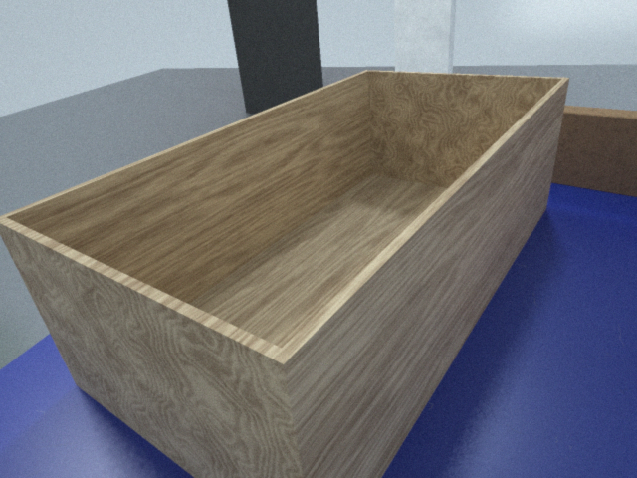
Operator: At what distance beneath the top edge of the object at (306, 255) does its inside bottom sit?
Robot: 99mm
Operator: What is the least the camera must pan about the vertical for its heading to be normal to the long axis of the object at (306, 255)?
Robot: 54°
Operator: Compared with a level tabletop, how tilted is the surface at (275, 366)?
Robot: 89°
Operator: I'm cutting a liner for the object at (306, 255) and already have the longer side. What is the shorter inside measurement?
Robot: 159mm
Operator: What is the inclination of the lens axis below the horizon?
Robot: 30°
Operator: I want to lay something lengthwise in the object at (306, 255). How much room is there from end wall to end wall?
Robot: 310mm
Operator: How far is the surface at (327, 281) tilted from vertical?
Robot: 90°
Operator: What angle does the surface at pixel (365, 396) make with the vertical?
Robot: 0°
